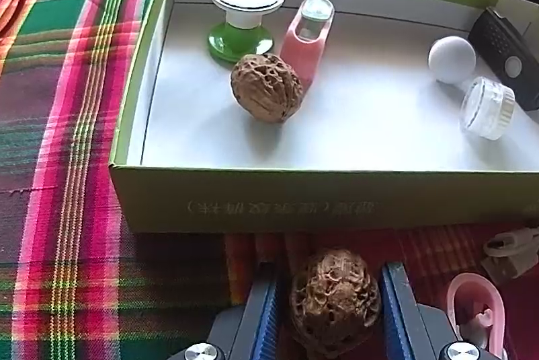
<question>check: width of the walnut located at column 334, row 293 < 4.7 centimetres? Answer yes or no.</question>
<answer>Yes.</answer>
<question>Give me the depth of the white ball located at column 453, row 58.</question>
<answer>20 centimetres.</answer>
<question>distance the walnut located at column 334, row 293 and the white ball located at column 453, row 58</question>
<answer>15 centimetres.</answer>
